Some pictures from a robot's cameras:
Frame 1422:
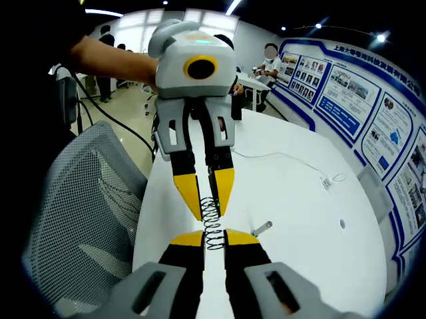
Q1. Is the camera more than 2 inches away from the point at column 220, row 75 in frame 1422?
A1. Yes

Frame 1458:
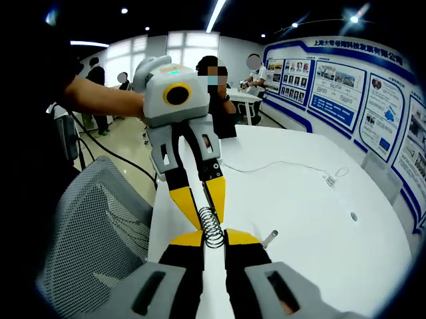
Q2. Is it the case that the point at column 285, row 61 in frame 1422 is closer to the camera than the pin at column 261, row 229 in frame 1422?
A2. No

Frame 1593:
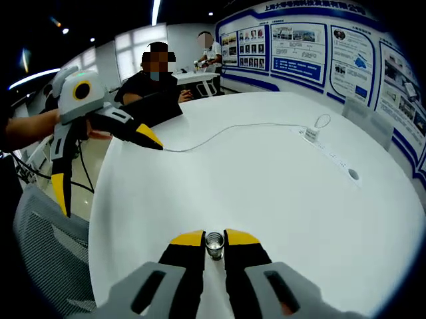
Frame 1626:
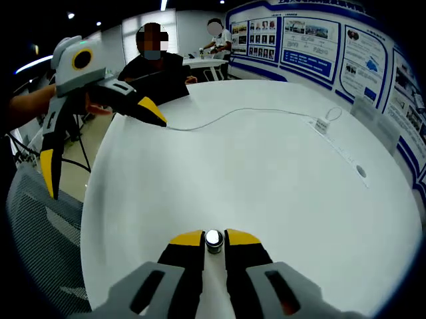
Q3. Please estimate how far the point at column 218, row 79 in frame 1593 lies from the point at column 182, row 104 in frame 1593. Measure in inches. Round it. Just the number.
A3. 77

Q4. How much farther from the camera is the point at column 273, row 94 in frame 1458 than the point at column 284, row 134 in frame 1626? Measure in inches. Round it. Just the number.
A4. 122

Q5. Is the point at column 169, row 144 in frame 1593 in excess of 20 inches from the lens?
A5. No

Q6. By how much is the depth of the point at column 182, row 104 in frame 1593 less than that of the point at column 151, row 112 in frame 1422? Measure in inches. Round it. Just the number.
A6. 54

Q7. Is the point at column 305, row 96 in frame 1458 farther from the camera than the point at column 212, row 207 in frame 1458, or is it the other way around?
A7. point at column 305, row 96 in frame 1458

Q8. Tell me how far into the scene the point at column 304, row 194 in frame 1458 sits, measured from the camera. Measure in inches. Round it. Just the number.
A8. 14

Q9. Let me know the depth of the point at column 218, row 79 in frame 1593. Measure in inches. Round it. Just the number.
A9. 85

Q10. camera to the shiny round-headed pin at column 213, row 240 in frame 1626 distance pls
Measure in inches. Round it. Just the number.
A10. 4

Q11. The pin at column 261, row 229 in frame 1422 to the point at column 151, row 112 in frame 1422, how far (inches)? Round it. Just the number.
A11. 91

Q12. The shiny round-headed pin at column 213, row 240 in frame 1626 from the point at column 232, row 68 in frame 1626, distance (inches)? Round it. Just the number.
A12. 184

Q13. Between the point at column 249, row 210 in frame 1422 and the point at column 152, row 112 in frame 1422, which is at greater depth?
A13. point at column 152, row 112 in frame 1422

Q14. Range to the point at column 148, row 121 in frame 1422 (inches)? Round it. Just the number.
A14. 70

